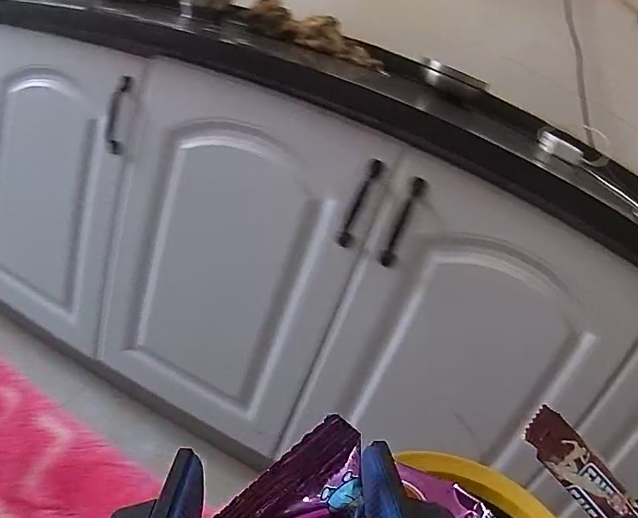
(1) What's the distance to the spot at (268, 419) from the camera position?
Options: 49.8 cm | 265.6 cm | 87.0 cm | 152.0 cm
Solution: 87.0 cm
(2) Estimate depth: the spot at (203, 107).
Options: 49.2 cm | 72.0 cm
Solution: 72.0 cm
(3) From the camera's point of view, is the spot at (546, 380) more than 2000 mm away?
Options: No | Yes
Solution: No
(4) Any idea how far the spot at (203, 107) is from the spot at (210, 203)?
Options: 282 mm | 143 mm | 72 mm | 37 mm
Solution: 143 mm
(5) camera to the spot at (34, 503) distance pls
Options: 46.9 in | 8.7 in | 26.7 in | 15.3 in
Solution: 8.7 in
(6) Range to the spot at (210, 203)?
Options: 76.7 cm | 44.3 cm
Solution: 76.7 cm
